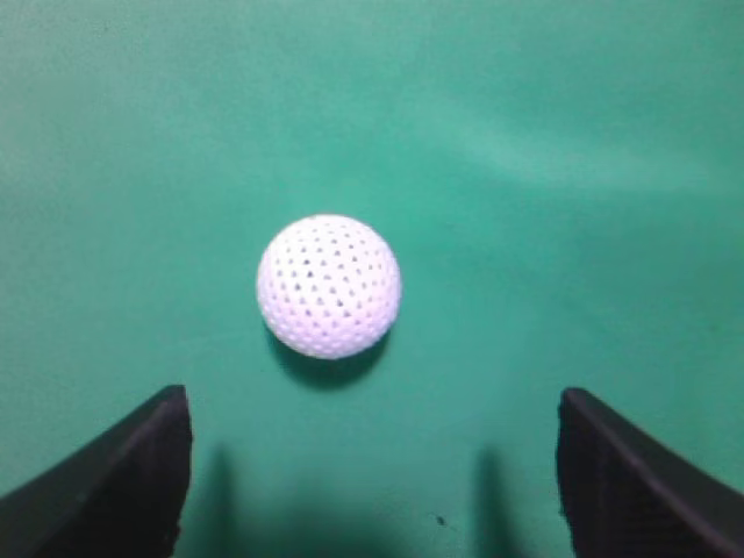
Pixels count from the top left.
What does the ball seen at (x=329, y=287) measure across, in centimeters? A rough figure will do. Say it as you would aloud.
four centimetres

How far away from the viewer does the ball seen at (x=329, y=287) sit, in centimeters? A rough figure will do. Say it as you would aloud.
fourteen centimetres

